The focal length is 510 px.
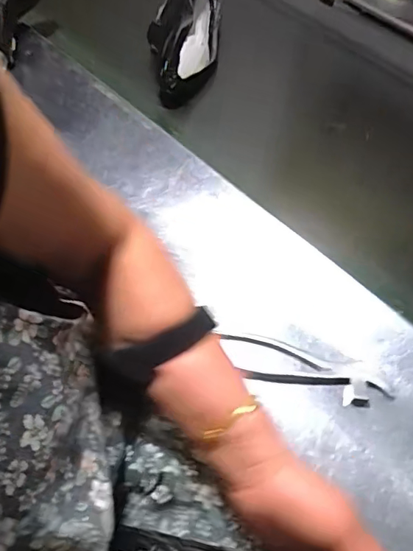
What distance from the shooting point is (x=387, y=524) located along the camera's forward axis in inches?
18.43

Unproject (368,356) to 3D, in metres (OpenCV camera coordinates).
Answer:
(0.174, 0.087, 0.540)

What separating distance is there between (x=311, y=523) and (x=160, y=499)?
0.426 feet

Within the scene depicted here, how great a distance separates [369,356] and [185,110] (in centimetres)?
46.4

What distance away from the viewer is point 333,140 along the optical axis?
799 millimetres

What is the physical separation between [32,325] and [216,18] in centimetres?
75.8

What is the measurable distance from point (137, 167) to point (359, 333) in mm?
360

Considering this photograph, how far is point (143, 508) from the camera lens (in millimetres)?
428

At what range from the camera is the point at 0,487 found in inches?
9.72

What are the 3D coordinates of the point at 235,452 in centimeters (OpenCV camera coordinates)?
(2.1, 12.7, 36.5)

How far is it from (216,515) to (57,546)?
0.165 metres

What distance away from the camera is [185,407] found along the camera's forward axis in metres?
0.373

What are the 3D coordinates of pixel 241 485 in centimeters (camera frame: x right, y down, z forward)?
(2.6, 15.0, 36.5)

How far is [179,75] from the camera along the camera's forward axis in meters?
0.750

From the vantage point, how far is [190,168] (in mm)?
669

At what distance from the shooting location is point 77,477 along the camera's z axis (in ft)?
1.035

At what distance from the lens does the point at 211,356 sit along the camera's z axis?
37.3 cm
